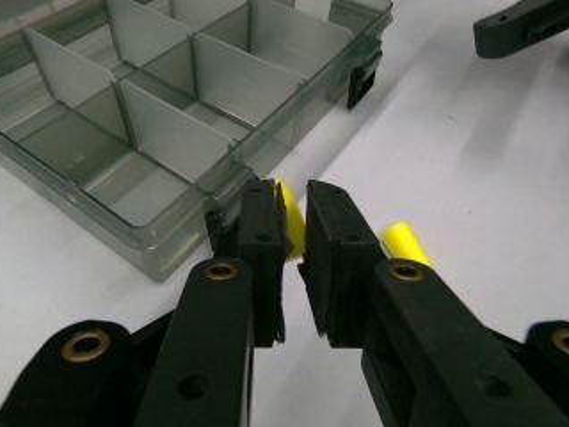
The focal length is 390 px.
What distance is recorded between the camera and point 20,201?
0.169m

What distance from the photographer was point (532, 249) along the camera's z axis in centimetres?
17.9

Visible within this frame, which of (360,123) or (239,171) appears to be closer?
(239,171)

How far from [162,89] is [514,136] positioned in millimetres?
196

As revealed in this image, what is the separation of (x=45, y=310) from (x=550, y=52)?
0.352 m

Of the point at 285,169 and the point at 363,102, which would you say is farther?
the point at 363,102

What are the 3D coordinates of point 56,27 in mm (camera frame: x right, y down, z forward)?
(-117, -96, 191)

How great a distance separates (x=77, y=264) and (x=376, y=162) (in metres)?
0.149

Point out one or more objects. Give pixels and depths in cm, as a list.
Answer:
- organizer box (153, 134): 17.1 cm

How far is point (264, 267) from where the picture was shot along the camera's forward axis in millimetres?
78

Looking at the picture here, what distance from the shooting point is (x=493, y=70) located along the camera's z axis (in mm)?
265

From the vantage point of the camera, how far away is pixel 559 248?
182 millimetres

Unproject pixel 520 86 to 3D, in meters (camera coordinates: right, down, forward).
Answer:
(0.152, -0.083, 0.257)

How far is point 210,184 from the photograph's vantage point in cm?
13.7

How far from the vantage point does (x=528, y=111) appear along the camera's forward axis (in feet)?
0.793

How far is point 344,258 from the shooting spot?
0.256 ft

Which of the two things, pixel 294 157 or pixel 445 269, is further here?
pixel 294 157
